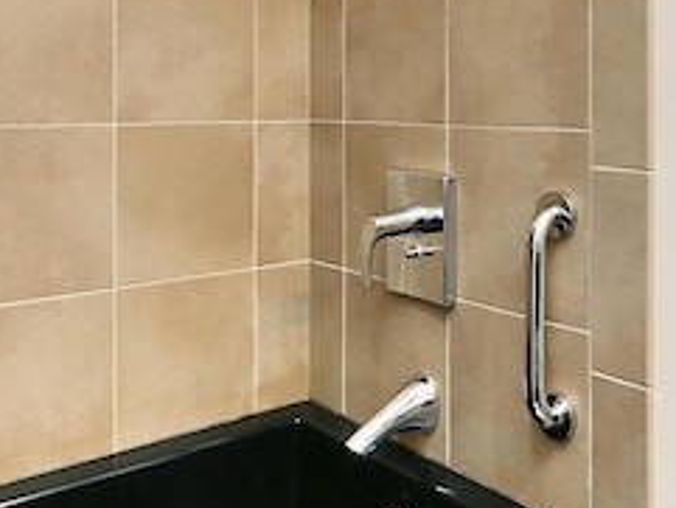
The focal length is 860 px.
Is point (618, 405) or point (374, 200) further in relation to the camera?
point (374, 200)

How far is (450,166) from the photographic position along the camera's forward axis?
1487mm

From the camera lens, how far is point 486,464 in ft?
4.90

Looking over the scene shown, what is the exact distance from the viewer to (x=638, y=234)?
1204 mm

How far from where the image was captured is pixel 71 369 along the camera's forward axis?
1.58 metres

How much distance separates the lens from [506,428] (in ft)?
4.77

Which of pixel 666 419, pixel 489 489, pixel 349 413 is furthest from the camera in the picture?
pixel 349 413

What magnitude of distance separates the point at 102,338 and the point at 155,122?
40cm

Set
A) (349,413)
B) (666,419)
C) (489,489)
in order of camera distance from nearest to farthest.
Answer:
(666,419) → (489,489) → (349,413)

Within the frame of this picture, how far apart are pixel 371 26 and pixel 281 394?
2.59 feet

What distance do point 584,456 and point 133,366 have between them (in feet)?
2.69

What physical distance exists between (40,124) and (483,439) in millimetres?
921

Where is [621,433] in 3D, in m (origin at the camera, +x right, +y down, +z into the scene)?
(0.41, 0.25, 1.28)

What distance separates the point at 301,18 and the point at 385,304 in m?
0.62

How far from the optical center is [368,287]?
167 centimetres

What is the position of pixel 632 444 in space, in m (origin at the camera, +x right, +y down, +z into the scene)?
(0.42, 0.27, 1.26)

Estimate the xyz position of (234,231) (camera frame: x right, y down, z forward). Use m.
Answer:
(-0.21, -0.05, 1.75)

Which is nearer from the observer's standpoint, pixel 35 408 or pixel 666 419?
pixel 666 419

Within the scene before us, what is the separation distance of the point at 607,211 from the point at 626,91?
0.18 meters

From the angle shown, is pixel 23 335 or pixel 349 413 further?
pixel 349 413

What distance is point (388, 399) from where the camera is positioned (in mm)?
1688

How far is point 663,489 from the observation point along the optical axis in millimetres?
1259

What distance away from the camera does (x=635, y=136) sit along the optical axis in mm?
1185
